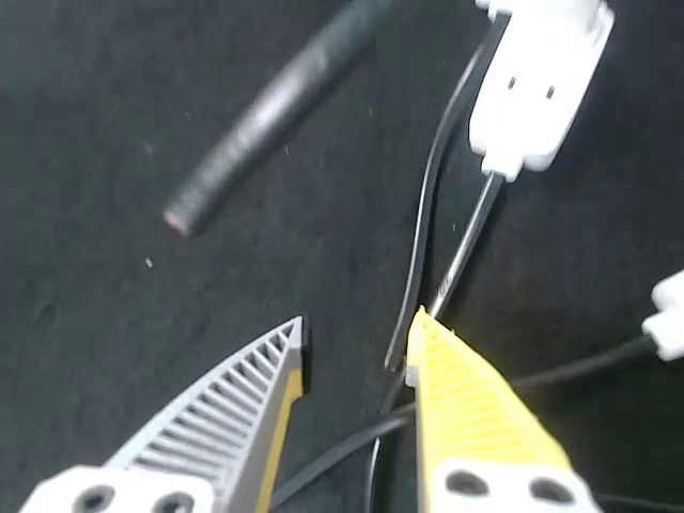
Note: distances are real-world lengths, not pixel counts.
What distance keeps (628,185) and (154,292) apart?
0.168 metres

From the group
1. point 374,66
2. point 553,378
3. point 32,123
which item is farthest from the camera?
point 32,123

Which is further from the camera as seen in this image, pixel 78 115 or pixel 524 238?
pixel 78 115

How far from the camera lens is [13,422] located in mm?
186

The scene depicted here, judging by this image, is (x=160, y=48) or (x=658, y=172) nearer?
(x=658, y=172)

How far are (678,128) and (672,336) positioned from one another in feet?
0.217

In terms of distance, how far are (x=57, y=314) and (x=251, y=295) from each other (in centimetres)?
8.3

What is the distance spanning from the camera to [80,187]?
0.668ft

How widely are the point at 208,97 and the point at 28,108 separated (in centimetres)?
9.2

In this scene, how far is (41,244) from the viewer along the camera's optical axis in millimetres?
202

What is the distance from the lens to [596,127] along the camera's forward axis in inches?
6.21

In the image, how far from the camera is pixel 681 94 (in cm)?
15.5

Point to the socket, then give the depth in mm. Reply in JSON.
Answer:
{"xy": [534, 87], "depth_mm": 147}

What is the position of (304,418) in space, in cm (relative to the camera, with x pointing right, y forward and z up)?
(-1.2, 16.0, -5.3)

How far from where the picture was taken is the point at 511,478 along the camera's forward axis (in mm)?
78

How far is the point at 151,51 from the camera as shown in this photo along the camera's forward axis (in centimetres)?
21.1

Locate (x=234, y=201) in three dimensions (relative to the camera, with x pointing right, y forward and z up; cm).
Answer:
(-4.1, 18.5, 2.2)

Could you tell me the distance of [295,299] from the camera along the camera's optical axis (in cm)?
17.0
